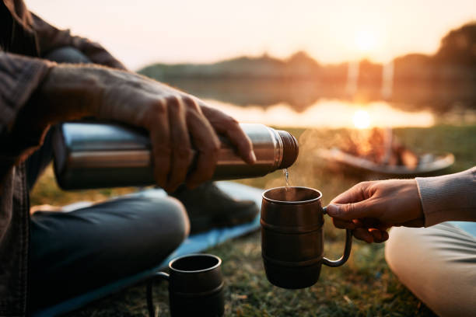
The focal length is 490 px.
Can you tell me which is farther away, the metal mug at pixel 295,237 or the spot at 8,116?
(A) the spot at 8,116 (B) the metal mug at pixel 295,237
B
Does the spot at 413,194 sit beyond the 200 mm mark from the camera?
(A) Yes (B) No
A
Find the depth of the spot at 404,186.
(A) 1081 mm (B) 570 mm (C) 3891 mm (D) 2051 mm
B
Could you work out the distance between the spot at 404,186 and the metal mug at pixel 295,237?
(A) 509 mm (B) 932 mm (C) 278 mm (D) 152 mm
D
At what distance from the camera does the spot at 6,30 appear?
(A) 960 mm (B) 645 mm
B
